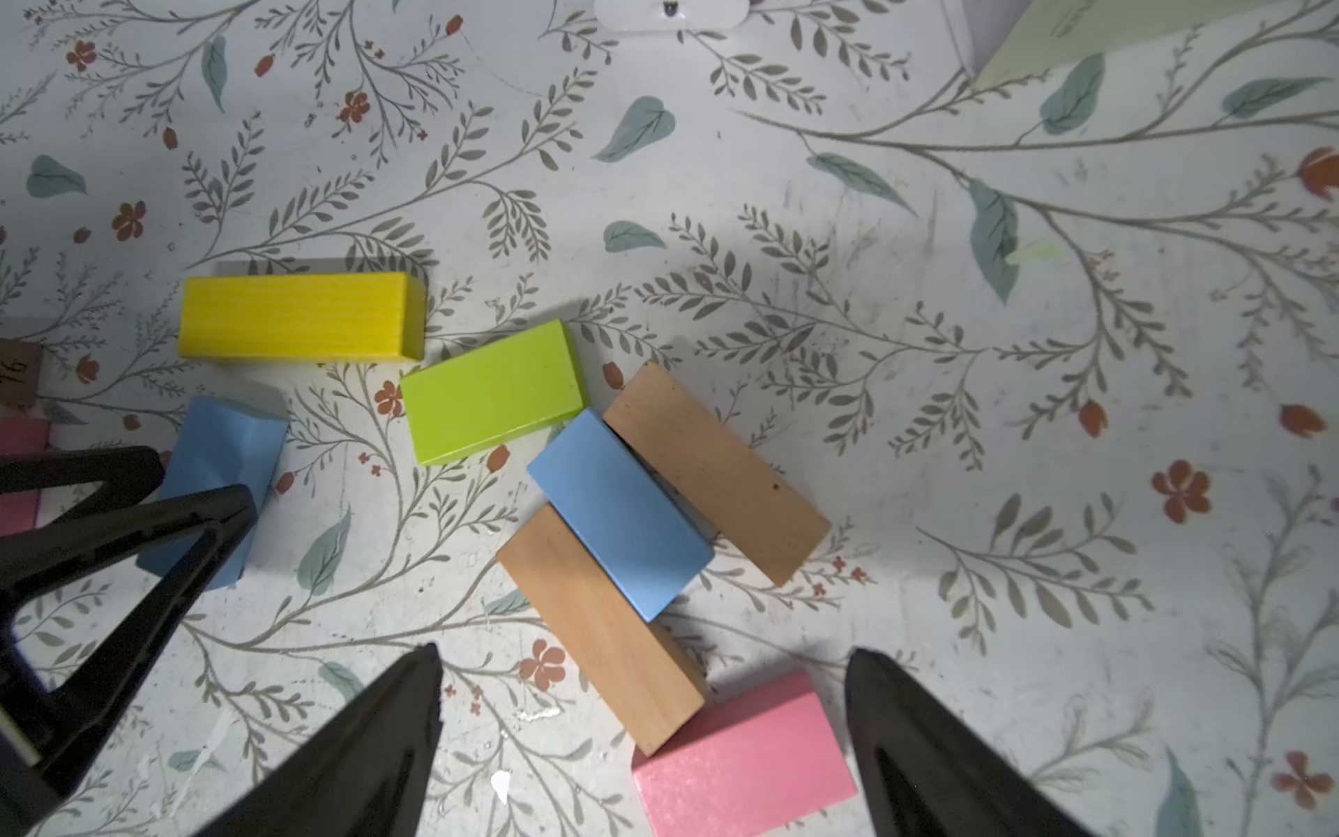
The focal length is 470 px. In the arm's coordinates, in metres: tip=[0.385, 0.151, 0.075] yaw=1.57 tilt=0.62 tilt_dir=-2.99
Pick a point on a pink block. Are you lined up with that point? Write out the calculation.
Pink block: pixel (744, 762)
Spot straight below the gripper: (669, 610)
Offset right in the picture ≈ 0.022 m
Offset up in the picture ≈ -0.040 m
Picture right, in the arm's axes = (cos(yaw), sin(yaw)) = (cos(1.57), sin(1.57)) = (0.001, 1.000)
Picture up, in the arm's axes = (-sin(yaw), cos(yaw)) = (-1.000, 0.001)
Move = offset right × picture right + offset up × picture up = 0.022 × (0.001, 1.000) + (-0.040) × (-1.000, 0.001) = (0.040, 0.022) m
New position = tip + move = (0.385, 0.151) + (0.040, 0.022) = (0.425, 0.173) m
Distance to move = √(0.040² + 0.022²) = 0.046 m
Lined up (within 0.02 m)? 0.046 ≥ 0.02, so no
